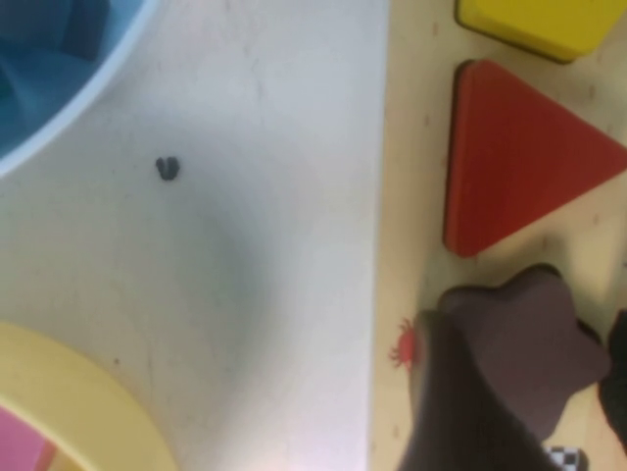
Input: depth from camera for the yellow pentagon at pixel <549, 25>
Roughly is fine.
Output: 106 millimeters
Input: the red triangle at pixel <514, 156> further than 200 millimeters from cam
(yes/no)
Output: no
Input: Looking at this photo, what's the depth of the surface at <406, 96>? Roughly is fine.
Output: 116 millimeters
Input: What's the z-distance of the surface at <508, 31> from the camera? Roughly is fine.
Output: 108 millimeters
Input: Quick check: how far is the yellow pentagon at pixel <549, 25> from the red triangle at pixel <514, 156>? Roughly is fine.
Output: 24 millimeters
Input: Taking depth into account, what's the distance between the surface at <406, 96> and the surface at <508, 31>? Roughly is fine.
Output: 21 millimeters
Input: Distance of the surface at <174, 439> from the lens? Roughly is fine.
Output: 132 millimeters
